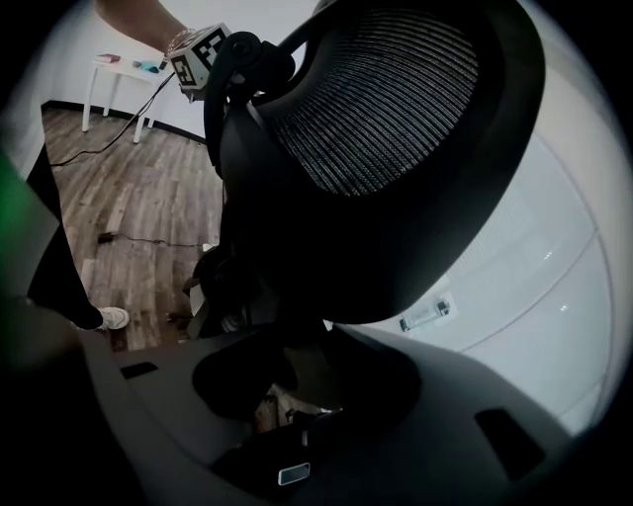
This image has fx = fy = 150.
Prompt: So how far away from us is the spot at <216, 205> in this picture?
a. 1.0m
b. 1.4m
Response: b.

Prompt: Is the spot at <217, 210> located more distant from the camera compared to the spot at <205, 238>?
a. Yes
b. No
Response: a.

Prompt: In this picture, how far from the camera is the spot at <437, 311>?
a. 0.6m
b. 0.4m
Response: a.

Prompt: Tell me the distance from the viewpoint to the spot at <418, 310>.
a. 0.6m
b. 0.1m
c. 0.2m
d. 0.4m
Response: a.

Prompt: How far does the camera sit from the spot at <199, 185>?
a. 5.4m
b. 0.7m
c. 2.7m
d. 1.3m
Response: d.

